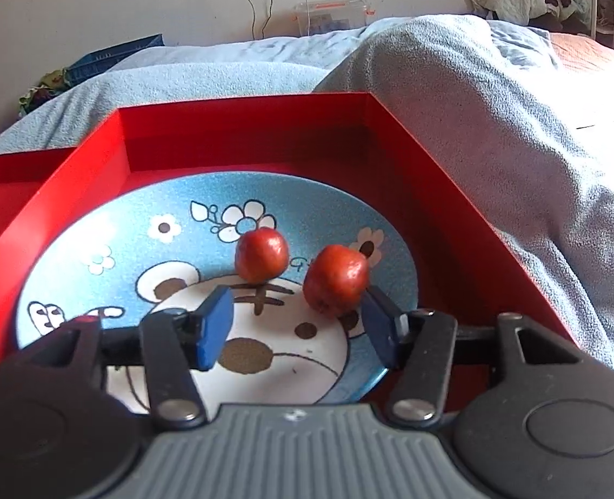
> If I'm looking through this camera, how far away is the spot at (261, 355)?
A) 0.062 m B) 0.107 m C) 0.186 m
C) 0.186 m
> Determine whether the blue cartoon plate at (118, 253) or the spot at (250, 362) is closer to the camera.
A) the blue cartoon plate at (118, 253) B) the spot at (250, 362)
B) the spot at (250, 362)
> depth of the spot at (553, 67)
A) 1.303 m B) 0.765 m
B) 0.765 m
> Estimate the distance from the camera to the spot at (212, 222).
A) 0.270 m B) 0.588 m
A) 0.270 m
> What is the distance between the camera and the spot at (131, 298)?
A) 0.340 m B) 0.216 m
B) 0.216 m
